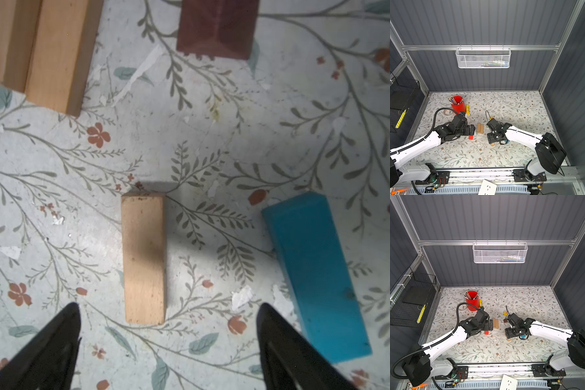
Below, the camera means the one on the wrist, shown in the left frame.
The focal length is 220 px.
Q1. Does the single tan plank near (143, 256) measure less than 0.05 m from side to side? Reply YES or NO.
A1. YES.

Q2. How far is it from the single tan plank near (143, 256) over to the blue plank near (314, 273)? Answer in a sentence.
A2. The real-world distance between the single tan plank near (143, 256) and the blue plank near (314, 273) is approximately 0.094 m.

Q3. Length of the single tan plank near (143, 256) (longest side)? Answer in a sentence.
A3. The length of the single tan plank near (143, 256) is about 0.077 m.

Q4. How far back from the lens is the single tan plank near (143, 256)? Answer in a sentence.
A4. The range from the camera to the single tan plank near (143, 256) is 0.128 m.

